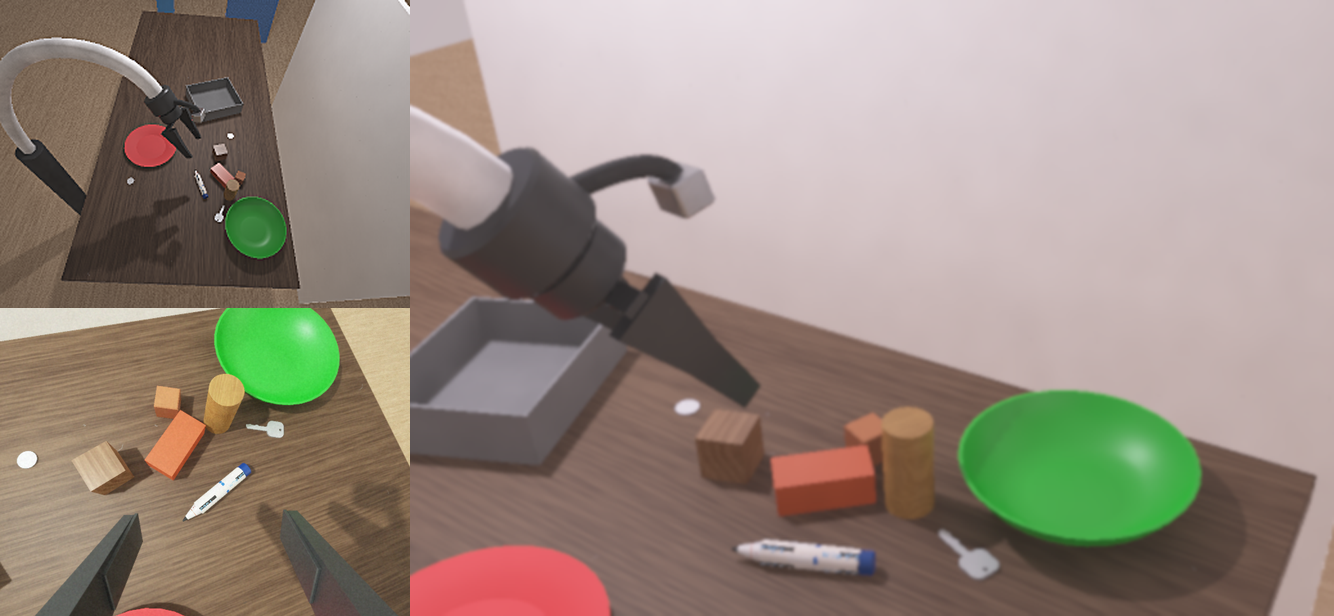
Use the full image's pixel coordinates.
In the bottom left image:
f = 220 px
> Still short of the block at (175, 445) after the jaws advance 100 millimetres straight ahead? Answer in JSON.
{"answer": true}
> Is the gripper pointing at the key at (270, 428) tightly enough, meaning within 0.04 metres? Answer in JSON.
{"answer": false}
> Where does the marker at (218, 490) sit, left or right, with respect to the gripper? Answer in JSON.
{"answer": "right"}
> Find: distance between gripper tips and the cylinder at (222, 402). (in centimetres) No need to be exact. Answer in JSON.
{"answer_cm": 16}
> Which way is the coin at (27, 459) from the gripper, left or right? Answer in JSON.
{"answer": "left"}
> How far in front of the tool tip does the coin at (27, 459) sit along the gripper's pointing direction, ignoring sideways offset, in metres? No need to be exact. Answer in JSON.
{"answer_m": 0.17}
